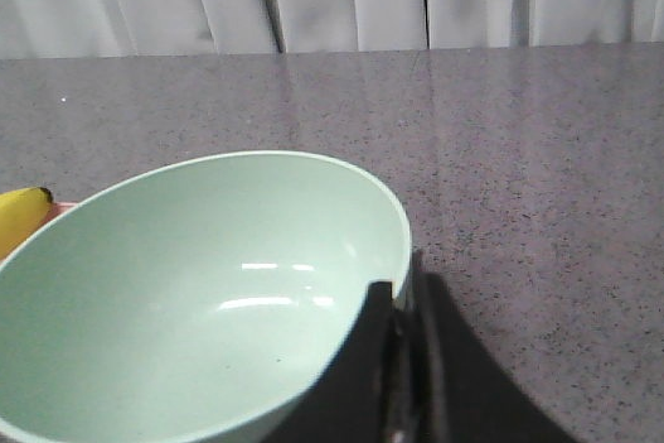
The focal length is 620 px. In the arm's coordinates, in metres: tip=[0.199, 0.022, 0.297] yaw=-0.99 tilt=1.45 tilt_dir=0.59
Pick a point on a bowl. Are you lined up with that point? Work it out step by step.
Bowl: at (174, 312)
Where the gripper would land if lowered straight down: below the picture
Gap right in the picture ≈ -0.152 m
Gap up in the picture ≈ 0.194 m
Picture right, in the arm's axes = (cos(yaw), sin(yaw)) = (cos(-0.99), sin(-0.99)) = (0.549, -0.836)
Picture up, in the arm's axes = (-sin(yaw), cos(yaw)) = (0.836, 0.549)
Move = gap right × picture right + gap up × picture up = -0.152 × (0.549, -0.836) + 0.194 × (0.836, 0.549) = (0.079, 0.234) m
Target = tip + move = (0.199, 0.022) + (0.079, 0.234) = (0.278, 0.256) m
Length of the move = √(0.079² + 0.234²) = 0.247 m
Lined up (within 0.02 m)? 0.247 ≥ 0.02, so no
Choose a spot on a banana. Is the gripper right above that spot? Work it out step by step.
Banana: at (23, 208)
Where the gripper would land if lowered straight down: below the picture
Gap right in the picture ≈ -0.288 m
Gap up in the picture ≈ 0.292 m
Picture right, in the arm's axes = (cos(yaw), sin(yaw)) = (cos(-0.99), sin(-0.99)) = (0.549, -0.836)
Picture up, in the arm's axes = (-sin(yaw), cos(yaw)) = (0.836, 0.549)
Move = gap right × picture right + gap up × picture up = -0.288 × (0.549, -0.836) + 0.292 × (0.836, 0.549) = (0.086, 0.401) m
Target = tip + move = (0.199, 0.022) + (0.086, 0.401) = (0.285, 0.423) m
Length of the move = √(0.086² + 0.401²) = 0.410 m
Lined up (within 0.02 m)? 0.410 ≥ 0.02, so no
